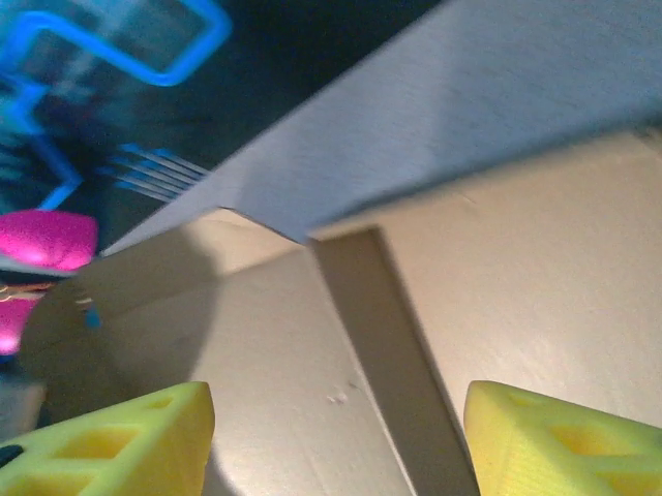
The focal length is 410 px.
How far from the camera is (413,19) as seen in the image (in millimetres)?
451

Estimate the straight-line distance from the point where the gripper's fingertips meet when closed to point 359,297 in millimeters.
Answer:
167

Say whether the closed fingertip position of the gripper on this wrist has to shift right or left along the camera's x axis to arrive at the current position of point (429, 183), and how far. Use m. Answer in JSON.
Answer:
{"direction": "right", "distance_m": 0.097}

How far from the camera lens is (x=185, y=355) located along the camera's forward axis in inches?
10.95

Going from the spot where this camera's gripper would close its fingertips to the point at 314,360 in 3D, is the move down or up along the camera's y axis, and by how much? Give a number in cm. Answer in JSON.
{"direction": "down", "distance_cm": 3.5}

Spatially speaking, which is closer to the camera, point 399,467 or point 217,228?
point 217,228

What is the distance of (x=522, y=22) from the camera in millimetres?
381

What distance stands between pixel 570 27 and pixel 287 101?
1.082 feet

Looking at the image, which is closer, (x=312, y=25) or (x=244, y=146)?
(x=312, y=25)

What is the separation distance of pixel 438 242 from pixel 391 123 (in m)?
0.23

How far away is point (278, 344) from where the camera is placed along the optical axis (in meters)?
0.26

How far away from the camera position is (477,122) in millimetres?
389

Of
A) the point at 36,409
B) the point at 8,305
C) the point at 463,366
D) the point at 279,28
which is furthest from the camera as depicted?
the point at 8,305

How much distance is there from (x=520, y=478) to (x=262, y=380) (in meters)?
0.22

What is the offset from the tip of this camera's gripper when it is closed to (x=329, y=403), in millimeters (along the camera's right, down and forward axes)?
(-3, 66, 174)

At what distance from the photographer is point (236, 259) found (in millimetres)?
247

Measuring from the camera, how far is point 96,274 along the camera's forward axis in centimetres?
27.0

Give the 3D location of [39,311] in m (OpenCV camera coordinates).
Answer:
(-0.195, 0.040, 0.267)

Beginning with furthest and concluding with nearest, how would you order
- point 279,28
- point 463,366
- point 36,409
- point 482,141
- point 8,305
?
1. point 8,305
2. point 279,28
3. point 482,141
4. point 463,366
5. point 36,409

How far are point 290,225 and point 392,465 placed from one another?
32.0cm

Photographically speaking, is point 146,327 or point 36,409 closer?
point 36,409

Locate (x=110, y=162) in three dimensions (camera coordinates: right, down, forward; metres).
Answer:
(-0.334, -0.135, 0.604)

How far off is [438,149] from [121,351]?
336 mm

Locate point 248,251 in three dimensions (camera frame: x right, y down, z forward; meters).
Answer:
(-0.050, 0.000, 0.242)

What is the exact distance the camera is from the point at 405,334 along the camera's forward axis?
27.4 cm

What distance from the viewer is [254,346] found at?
26.5 cm
